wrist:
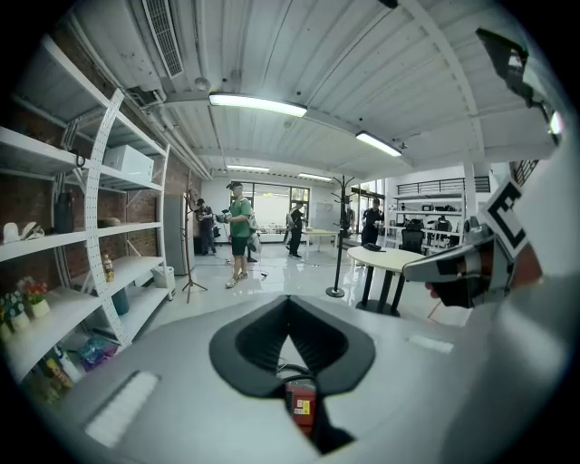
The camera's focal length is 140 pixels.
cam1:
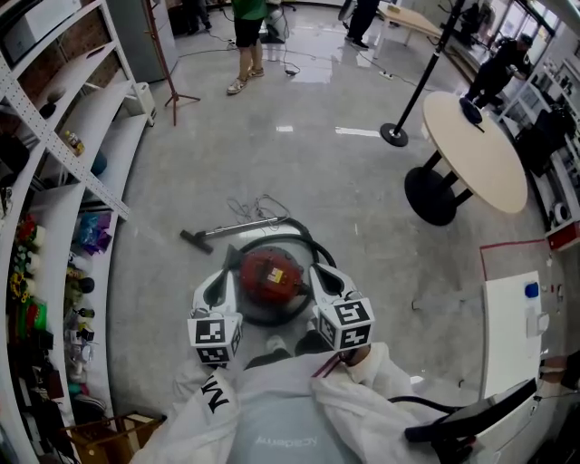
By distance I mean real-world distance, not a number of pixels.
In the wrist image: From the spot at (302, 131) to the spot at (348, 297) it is 3.08 m.
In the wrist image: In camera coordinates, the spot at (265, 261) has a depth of 3.31 m.
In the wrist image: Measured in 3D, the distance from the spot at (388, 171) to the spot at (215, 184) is 5.98 m.
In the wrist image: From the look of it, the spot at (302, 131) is 2.37 m from the camera.
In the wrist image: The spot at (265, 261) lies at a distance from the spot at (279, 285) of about 1.27 m.
